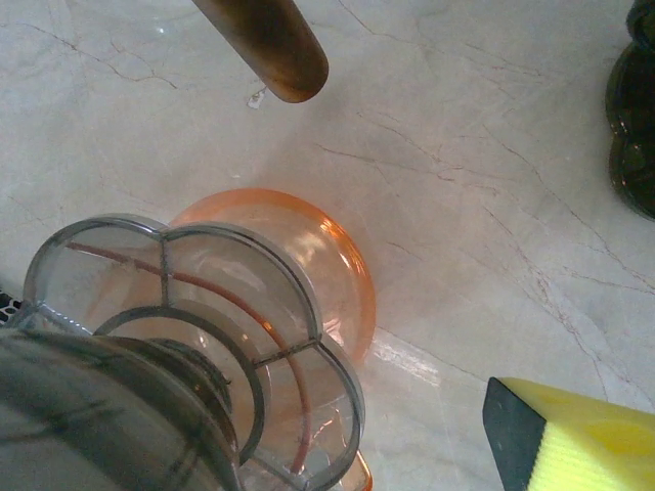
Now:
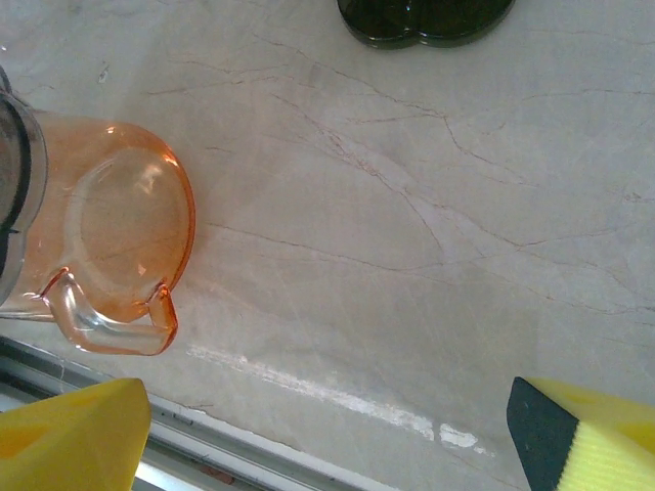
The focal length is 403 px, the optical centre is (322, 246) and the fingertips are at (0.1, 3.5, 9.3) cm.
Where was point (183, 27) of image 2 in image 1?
[390, 75]
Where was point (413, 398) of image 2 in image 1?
out of view
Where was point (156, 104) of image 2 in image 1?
[328, 165]
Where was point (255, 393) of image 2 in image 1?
[383, 482]
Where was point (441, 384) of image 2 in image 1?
out of view
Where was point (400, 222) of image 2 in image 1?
[580, 382]
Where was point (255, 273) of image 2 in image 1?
[412, 385]
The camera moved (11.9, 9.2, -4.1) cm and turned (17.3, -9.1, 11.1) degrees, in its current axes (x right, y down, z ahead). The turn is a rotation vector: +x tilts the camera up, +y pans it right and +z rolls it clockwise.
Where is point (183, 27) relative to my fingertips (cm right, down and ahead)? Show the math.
Same point in image 1: (390, 75)
Lens distortion: small
With the camera's turn undone = (390, 75) rotated by (-17.3, 9.1, -11.1) degrees = (428, 187)
Parallax in x = 428 - 183 = 245 px
Pixels from centre = 428 - 322 = 106 px
Depth = (focal length * move right - pixels from centre * move ahead) / parallax = (403 * 11.9 - 106 * (-4.1)) / 245 = (4795.7 - (-434.6)) / 245 = 5230.3 / 245 = 21.3 cm
Right of the camera ~ -7.5 cm
Down from the camera ~ -11.7 cm
Offset = (right, down, depth) - fingertips = (-7.5, -11.7, 21.3) - (0.1, 3.5, 9.3) = (-7.6, -15.2, 12.0) cm
Between the fingers? no
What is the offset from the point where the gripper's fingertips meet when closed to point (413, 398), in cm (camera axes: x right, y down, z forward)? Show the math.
Same point in image 1: out of view, so can't triangulate
Depth by eye ~ 17.0 cm
Right of the camera = (x - centre x) * depth / focal length = (413 - 322) * 17.0 / 403 = 3.8 cm
Down from the camera = (y - centre y) * depth / focal length = (398 - 246) * 17.0 / 403 = 6.4 cm
Offset = (right, down, depth) - fingertips = (3.8, 6.4, 17.0) - (0.1, 3.5, 9.3) = (3.7, 2.9, 7.7) cm
Between the fingers? no
